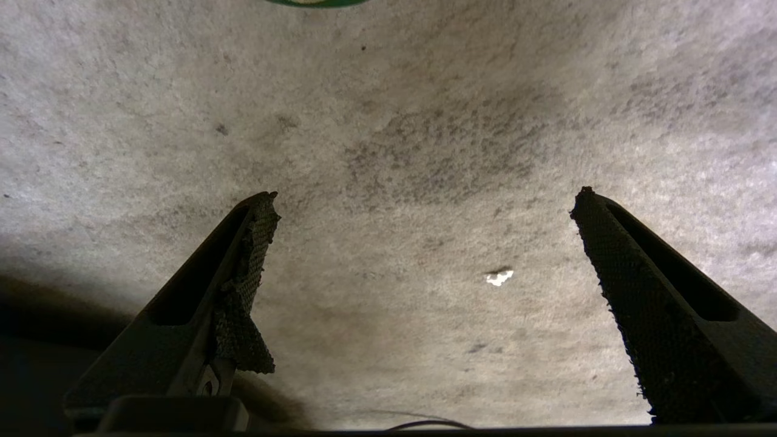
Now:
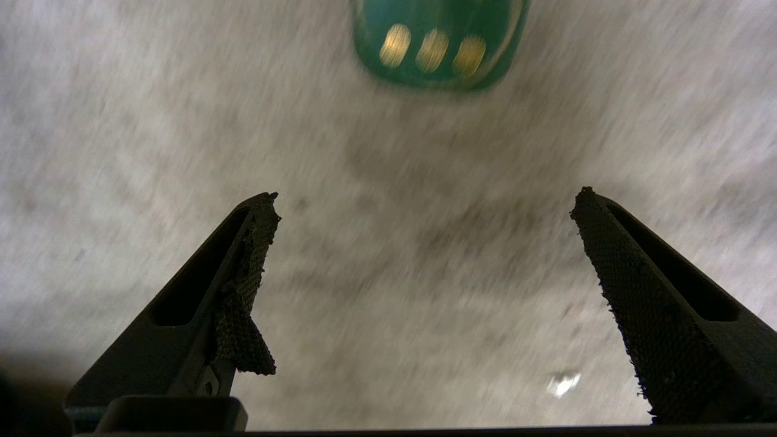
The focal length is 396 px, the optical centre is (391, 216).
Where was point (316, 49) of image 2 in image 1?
out of view
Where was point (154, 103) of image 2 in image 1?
out of view
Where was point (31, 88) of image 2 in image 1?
out of view
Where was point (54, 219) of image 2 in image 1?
out of view
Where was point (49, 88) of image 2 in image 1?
out of view
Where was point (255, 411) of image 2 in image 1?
hidden
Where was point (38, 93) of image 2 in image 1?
out of view
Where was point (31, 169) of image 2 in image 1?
out of view
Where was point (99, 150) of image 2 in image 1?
out of view
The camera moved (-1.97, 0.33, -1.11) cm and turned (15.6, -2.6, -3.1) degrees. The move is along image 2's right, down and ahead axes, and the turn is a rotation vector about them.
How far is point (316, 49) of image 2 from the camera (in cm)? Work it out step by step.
Same point in image 1: out of view, so can't triangulate
Depth: about 14.2 cm
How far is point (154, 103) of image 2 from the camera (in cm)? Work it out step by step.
Same point in image 1: out of view, so can't triangulate
Depth: about 16.2 cm
